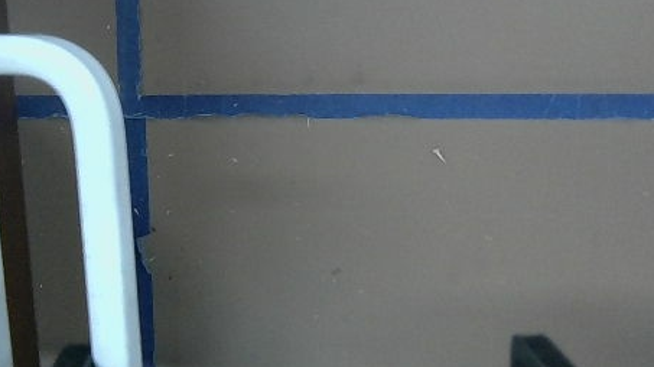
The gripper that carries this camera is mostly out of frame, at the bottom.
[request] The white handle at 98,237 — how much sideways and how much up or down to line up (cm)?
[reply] 4.3 left, 3.5 up
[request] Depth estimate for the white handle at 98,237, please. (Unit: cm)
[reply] 13.5
